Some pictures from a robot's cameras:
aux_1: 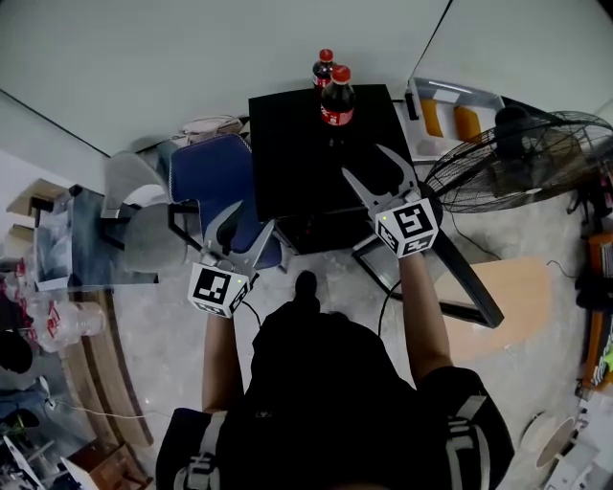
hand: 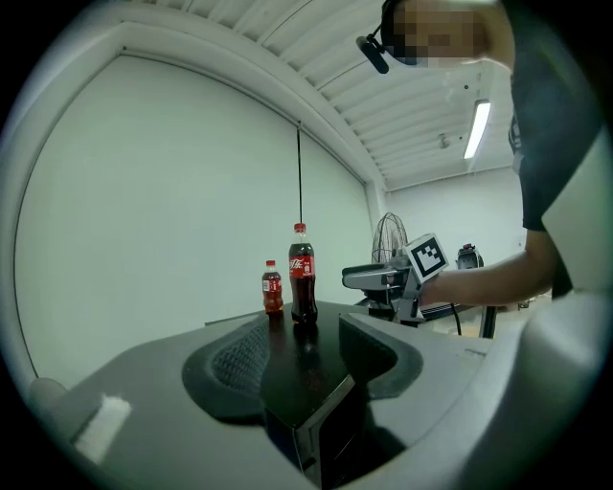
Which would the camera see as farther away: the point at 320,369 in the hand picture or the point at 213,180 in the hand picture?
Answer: point at 213,180 in the hand picture
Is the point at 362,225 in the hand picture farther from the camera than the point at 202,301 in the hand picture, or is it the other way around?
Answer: point at 362,225 in the hand picture
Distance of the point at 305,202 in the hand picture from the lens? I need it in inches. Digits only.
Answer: 46.2
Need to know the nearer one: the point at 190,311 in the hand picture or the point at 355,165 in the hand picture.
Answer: point at 190,311 in the hand picture
